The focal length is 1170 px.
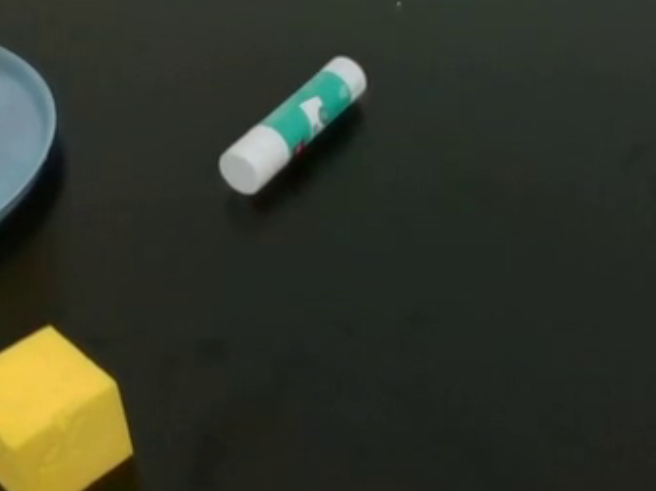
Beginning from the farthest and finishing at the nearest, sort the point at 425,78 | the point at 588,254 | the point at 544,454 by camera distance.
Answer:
the point at 425,78
the point at 588,254
the point at 544,454

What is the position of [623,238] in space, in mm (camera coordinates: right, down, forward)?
(110, -3, 435)

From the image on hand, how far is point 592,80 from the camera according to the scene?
0.515m

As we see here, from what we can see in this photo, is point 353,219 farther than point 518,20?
No

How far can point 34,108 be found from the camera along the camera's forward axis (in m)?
0.495

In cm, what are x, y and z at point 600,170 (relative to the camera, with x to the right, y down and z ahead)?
(10.9, -3.0, 46.6)

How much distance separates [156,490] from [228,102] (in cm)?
20.5

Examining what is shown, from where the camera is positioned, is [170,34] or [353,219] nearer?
[353,219]

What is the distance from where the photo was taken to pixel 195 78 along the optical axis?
1.713 ft

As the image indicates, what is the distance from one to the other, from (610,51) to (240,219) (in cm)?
19.9

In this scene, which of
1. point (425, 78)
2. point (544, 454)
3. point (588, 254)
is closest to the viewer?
point (544, 454)

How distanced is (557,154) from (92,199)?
0.186 metres

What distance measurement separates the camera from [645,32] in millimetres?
545

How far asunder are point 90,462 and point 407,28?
28.3 cm

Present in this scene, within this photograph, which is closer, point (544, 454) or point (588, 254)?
point (544, 454)

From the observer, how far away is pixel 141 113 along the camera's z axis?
50.2cm

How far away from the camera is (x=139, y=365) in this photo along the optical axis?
393mm

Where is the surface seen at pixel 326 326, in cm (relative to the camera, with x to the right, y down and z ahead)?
(-0.1, 2.8, 40.4)

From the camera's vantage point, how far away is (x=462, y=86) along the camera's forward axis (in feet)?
1.688

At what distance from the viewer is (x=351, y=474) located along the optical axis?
1.167ft

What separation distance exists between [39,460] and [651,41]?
0.343 metres

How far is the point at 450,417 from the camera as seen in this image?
371 mm

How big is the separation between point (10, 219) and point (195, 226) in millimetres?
71
